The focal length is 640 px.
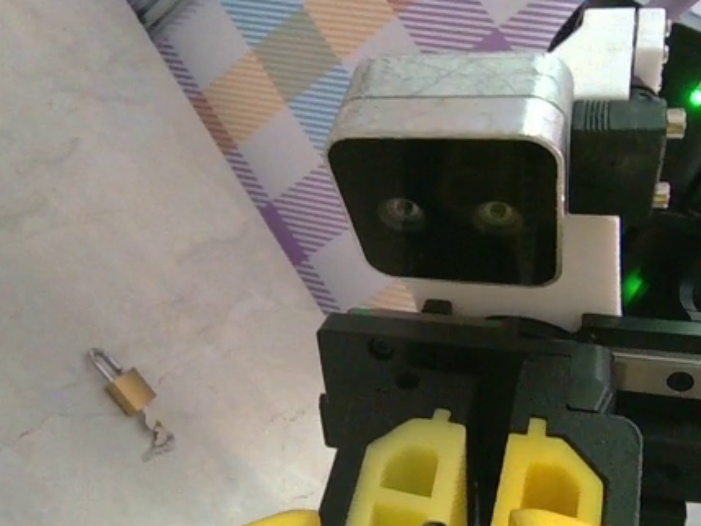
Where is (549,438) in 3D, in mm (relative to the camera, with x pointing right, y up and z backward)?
(39, -34, -121)

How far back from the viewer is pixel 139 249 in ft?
1.73

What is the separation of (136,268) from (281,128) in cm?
39.3

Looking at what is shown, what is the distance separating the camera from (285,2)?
0.84 metres

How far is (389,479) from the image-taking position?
0.411ft

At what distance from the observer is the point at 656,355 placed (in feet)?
0.46

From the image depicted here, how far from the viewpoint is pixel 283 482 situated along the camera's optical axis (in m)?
0.49

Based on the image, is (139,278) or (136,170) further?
(136,170)

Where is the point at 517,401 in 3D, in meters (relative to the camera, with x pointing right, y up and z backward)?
(0.034, -0.028, -0.129)

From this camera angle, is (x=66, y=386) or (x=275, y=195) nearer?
(x=66, y=386)

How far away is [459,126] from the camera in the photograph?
0.10 m

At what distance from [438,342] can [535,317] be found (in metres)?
0.03

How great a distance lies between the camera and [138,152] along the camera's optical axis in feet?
2.02

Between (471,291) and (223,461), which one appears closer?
(471,291)

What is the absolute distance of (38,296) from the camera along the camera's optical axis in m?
0.41

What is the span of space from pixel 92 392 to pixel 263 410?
163 mm

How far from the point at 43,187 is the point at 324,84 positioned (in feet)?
1.42

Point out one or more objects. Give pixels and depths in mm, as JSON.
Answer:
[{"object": "small brass lock", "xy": [129, 387], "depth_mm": 410}]
